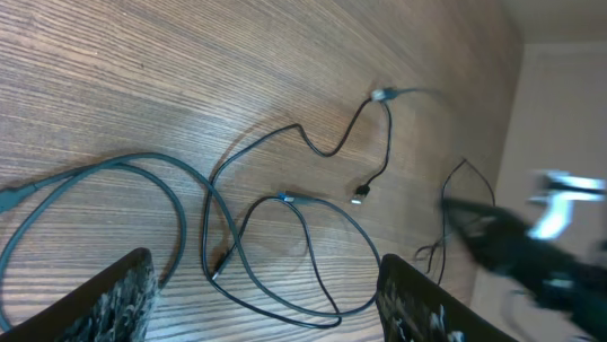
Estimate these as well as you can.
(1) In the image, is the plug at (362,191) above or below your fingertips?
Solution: The plug at (362,191) appears above the fingertips in the image.
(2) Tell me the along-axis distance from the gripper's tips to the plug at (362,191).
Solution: 12.3 inches more.
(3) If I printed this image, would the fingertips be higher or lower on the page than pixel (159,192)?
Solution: The fingertips are lower in the image.
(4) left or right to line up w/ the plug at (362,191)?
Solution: My answer: right.
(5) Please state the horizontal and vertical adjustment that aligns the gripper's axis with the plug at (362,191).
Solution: Move the gripper 4.5 inches right and 7.3 inches down.
